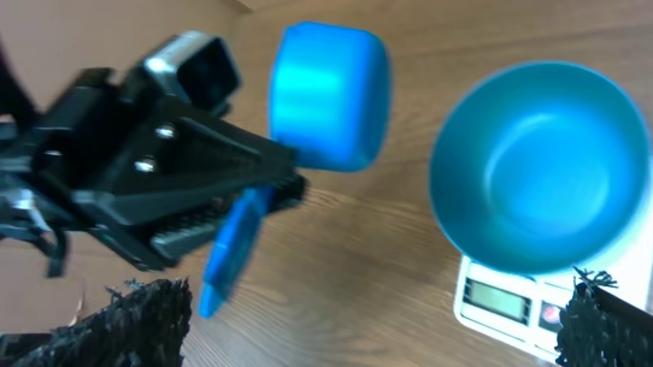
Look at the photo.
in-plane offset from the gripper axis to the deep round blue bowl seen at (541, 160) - Right 142 millimetres, down 76 millimetres.
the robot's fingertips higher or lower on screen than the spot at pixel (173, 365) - Higher.
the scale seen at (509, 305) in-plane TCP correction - Right 114 millimetres, down 196 millimetres.
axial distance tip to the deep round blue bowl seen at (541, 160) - 247 millimetres.
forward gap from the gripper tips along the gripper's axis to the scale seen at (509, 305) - 195 millimetres.
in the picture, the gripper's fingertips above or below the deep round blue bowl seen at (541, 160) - Below.
